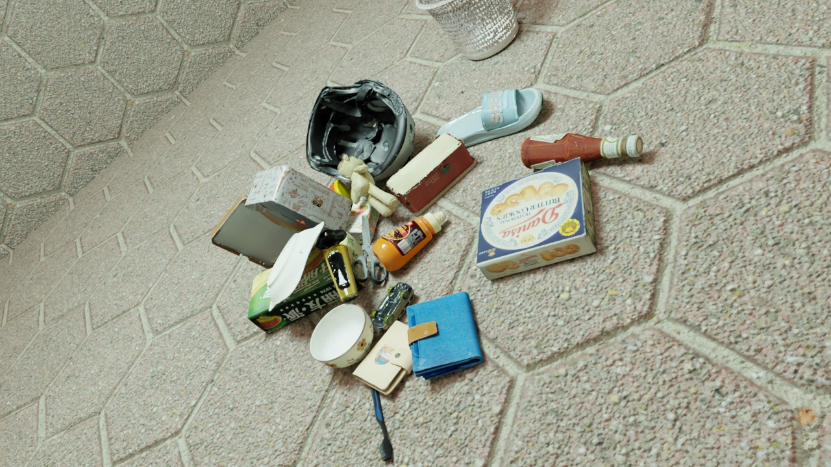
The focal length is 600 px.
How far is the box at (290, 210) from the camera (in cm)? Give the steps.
Opposite edges: (253, 179), (344, 229)
True span ~ 21.3 cm
Span in the image = sqrt((344 - 253)**2 + (229 - 179)**2) = 104 px
Distance = focal length * true span / span in the image = 600 * 21.3 / 104 = 122.9 cm
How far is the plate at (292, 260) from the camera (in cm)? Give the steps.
Opposite edges: (306, 229), (269, 311)
True span ~ 16.5 cm
Span in the image = sqrt((306 - 269)**2 + (311 - 229)**2) = 90 px
Distance = focal length * true span / span in the image = 600 * 16.5 / 90 = 110.0 cm
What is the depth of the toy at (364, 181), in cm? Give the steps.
Opposite edges: (341, 156), (392, 212)
True span ~ 15.3 cm
Span in the image = sqrt((392 - 341)**2 + (212 - 156)**2) = 76 px
Distance = focal length * true span / span in the image = 600 * 15.3 / 76 = 120.8 cm
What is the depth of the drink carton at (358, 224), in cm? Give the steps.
Opposite edges: (368, 201), (358, 240)
True span ~ 8.3 cm
Span in the image = sqrt((368 - 358)**2 + (240 - 201)**2) = 40 px
Distance = focal length * true span / span in the image = 600 * 8.3 / 40 = 124.5 cm
